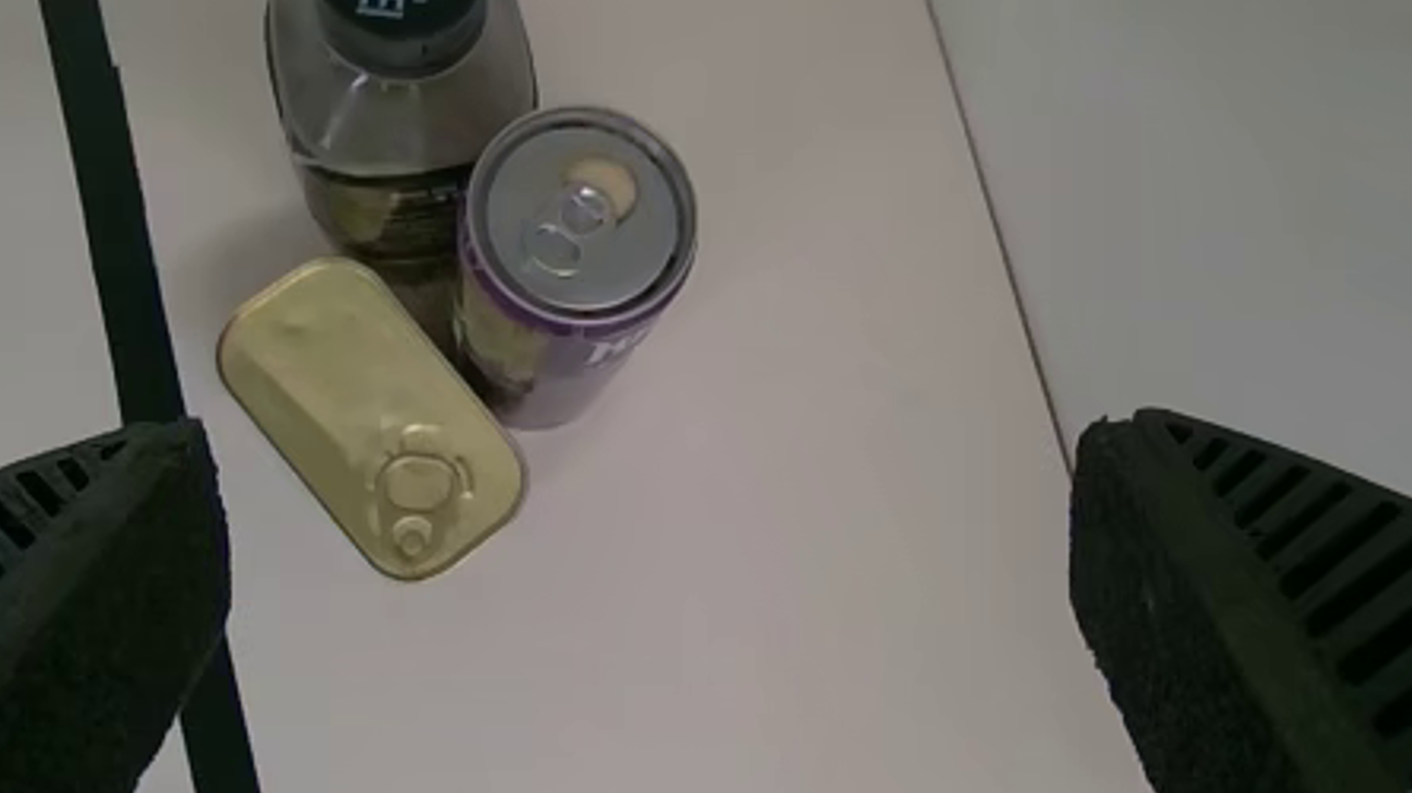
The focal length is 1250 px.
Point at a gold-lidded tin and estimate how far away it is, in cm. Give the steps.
Position in the image: (344, 385)
Edges: (269, 289), (475, 546)
Span in the image = √((475 − 269)² + (546 − 289)²) = 329 px
Physical span ≈ 9.9 cm
Depth = focal length × physical span / span in the image = 1250 × 9.9 / 329 = 37.6 cm
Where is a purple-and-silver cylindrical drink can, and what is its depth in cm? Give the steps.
Position in the image: (579, 226)
Edges: (462, 261), (683, 276)
Span in the image = √((683 − 462)² + (276 − 261)²) = 222 px
Physical span ≈ 5.1 cm
Depth = focal length × physical span / span in the image = 1250 × 5.1 / 222 = 28.7 cm
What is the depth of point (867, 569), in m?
0.449
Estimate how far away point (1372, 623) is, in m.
0.081
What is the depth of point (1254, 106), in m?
0.351
